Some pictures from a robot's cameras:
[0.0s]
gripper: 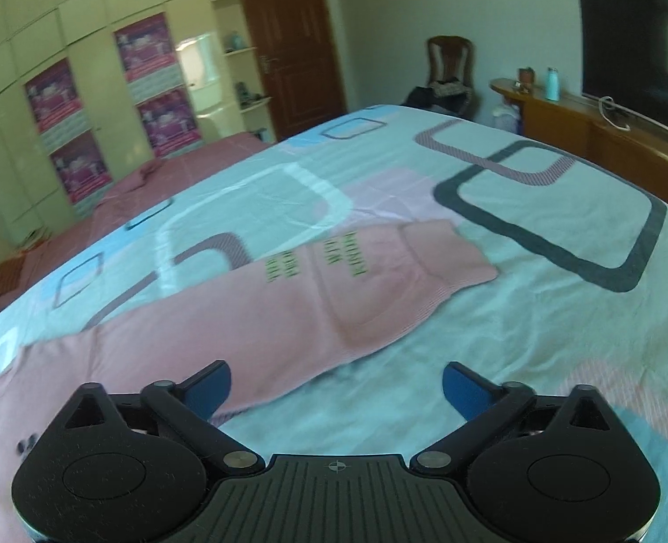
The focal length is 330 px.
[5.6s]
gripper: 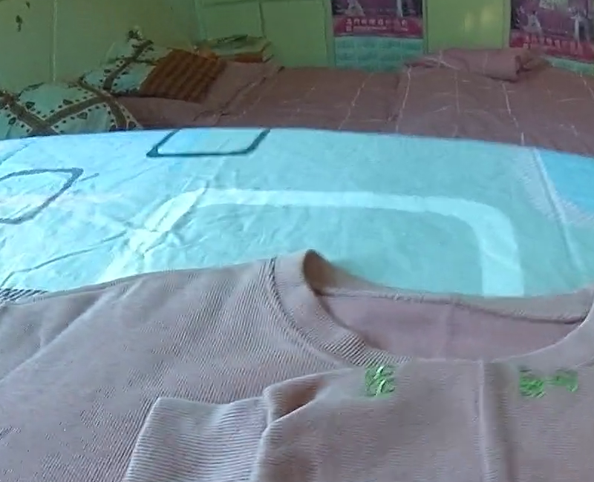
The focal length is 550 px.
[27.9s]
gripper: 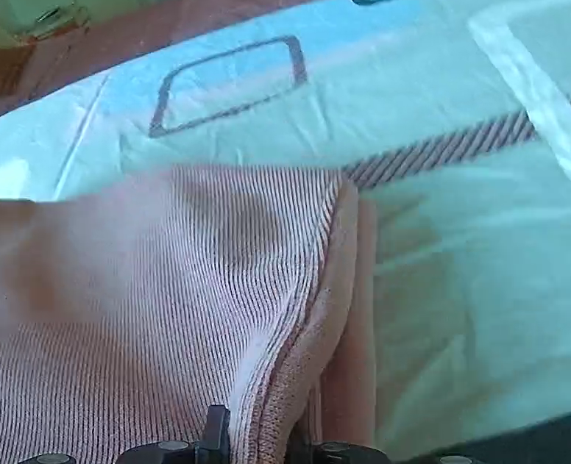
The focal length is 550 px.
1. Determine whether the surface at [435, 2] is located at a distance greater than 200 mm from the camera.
Yes
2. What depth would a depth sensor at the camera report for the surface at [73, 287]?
Approx. 178 mm
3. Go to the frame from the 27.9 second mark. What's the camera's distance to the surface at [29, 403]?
Approx. 143 mm
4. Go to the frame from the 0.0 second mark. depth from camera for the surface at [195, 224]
Approx. 407 mm
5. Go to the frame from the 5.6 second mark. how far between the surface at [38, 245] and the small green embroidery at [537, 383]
Approx. 342 mm
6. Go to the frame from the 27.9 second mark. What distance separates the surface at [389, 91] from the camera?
Approx. 297 mm
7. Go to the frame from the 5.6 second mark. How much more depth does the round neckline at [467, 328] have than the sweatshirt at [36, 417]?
Approx. 35 mm
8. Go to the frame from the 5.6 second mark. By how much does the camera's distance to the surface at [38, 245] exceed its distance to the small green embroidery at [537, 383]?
Approx. 160 mm
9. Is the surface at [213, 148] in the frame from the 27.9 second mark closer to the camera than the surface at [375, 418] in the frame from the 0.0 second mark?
No
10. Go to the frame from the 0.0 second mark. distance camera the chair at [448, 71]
Approx. 1824 mm
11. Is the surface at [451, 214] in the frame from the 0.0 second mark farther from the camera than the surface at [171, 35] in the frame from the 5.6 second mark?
No
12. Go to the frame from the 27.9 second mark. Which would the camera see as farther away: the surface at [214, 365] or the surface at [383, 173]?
The surface at [383, 173]
